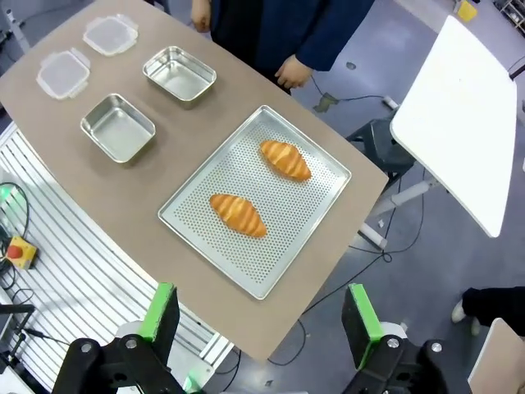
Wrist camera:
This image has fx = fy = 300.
What's the distance to the container at pixel (120, 130) from the camera position?
A: 69cm
B: 117cm
A: 69cm
In this image, is the bread at pixel (235, 211) narrower than 4cm?
A: Yes
B: No
B: No
Depth of the bread at pixel (235, 211) from the viewer?
A: 36cm
B: 64cm
B: 64cm
What's the range from the camera to the tray at pixel (292, 207)?
A: 72cm
B: 119cm
A: 72cm
